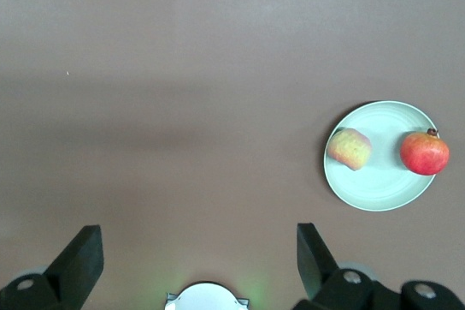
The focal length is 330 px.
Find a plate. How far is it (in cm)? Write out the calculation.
Position in the image: (384, 185)
Edge pixels: (378, 211), (380, 101)
Span in the image = √((380 − 378)² + (211 − 101)²) = 110 px
True span ≈ 22.0 cm
Distance = focal length × true span ÷ span in the image = 330 × 22.0 ÷ 110 = 66.0 cm
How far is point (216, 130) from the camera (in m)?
0.649
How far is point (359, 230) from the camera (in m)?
0.688
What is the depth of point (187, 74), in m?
0.627
